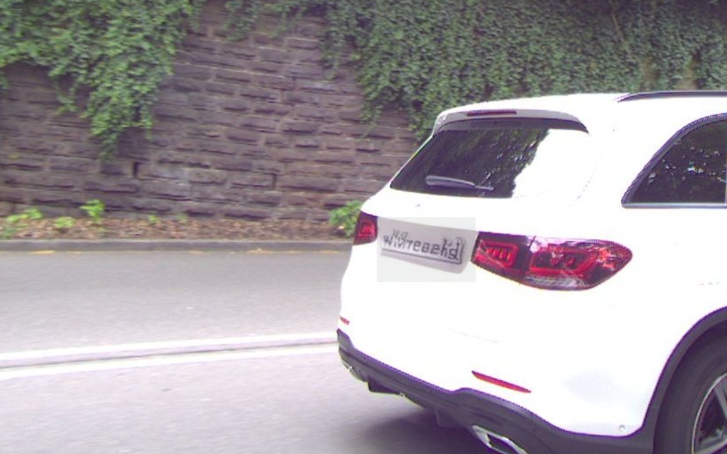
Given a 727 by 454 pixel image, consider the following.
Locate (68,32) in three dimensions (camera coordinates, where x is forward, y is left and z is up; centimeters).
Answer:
(1025, 354, 223)

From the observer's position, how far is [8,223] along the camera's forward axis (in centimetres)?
951

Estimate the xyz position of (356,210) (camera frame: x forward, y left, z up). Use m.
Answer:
(2.78, 0.02, 0.05)

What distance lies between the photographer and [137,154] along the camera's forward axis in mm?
10898

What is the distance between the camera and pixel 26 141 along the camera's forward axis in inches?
405

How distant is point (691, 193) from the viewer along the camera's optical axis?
3.14m

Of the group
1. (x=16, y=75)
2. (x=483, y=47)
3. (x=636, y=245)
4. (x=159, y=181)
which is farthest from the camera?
(x=483, y=47)

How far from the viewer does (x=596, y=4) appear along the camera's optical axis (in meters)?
13.4

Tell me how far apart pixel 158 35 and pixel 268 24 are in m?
1.54

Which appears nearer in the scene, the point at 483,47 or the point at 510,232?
the point at 510,232

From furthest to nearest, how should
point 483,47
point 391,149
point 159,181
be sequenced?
point 483,47 > point 159,181 > point 391,149

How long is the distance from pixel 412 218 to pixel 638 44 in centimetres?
1208

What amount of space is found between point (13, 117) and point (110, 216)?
158 centimetres

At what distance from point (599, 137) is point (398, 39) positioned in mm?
9178

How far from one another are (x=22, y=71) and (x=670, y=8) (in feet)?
32.6

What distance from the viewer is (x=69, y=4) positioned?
1023 cm

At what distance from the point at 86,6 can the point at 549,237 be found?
8.75 meters

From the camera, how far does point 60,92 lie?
10.4 m

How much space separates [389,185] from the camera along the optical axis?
2844 millimetres

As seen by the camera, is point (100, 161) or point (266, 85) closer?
point (100, 161)

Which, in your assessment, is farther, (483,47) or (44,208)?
(483,47)

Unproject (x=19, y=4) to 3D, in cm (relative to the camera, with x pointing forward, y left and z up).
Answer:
(1007, 407, 251)

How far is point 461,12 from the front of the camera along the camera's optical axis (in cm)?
1233
